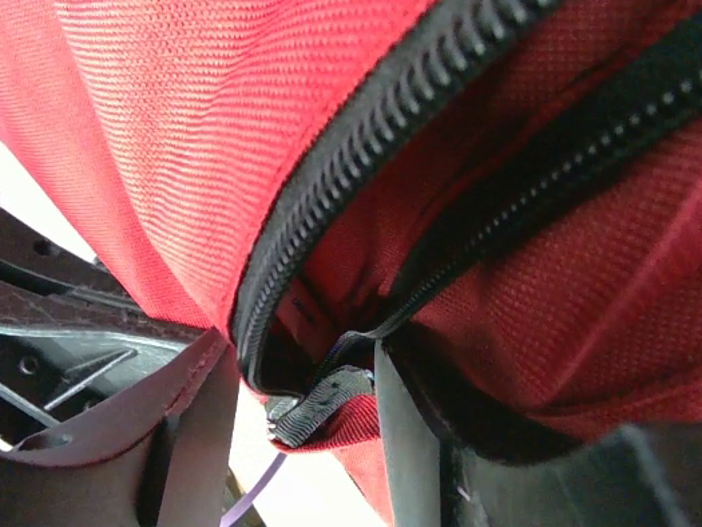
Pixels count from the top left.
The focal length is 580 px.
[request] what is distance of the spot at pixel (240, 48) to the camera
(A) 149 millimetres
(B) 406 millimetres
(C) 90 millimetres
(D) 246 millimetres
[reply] (C)
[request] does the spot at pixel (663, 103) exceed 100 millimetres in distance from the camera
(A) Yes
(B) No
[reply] (B)
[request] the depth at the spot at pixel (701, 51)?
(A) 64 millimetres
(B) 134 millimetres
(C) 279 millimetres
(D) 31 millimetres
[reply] (A)
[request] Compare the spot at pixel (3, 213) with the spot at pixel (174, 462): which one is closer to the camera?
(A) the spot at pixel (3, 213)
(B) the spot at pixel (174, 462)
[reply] (B)
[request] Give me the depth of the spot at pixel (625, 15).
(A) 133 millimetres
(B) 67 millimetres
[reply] (B)
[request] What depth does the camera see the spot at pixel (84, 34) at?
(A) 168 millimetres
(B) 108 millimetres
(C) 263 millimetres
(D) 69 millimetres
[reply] (B)
